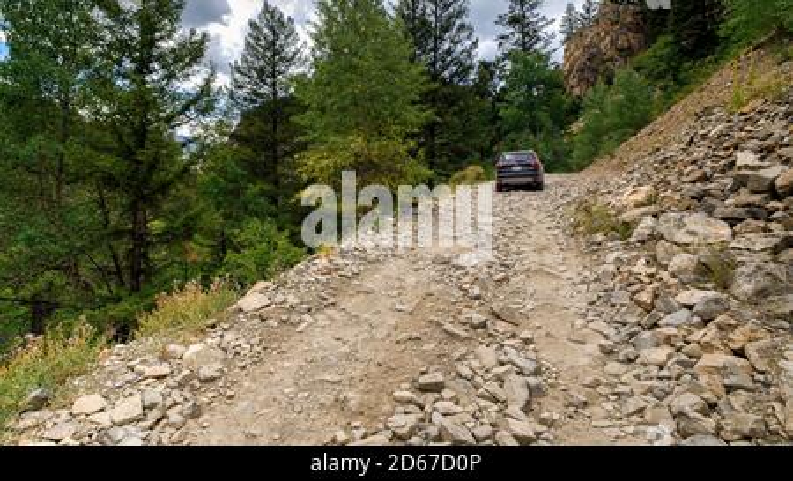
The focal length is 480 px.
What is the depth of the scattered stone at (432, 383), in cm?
478.5
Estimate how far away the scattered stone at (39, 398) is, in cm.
490.6
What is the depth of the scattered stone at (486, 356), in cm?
528.1
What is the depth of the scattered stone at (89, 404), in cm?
481.6
